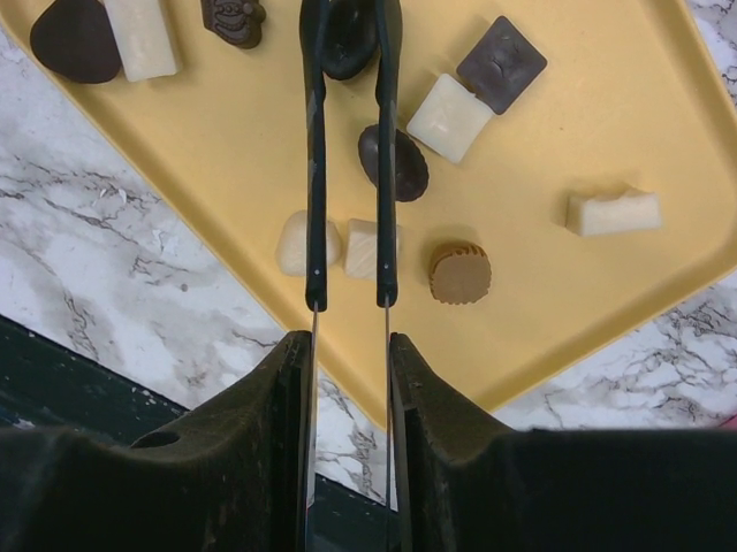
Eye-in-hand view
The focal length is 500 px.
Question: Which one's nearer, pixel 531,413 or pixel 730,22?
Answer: Closer: pixel 730,22

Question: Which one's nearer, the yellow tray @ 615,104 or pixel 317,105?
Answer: Closer: pixel 317,105

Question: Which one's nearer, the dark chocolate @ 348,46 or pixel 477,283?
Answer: Closer: the dark chocolate @ 348,46

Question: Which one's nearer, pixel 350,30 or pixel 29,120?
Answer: Closer: pixel 350,30

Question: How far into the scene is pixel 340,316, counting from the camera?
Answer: I'd say 26 cm.

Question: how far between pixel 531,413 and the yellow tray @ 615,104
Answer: Roughly 17 cm in a straight line.

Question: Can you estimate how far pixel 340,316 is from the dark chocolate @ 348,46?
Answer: I get 14 cm.

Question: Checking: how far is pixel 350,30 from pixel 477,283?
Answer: Somewhere around 12 cm.

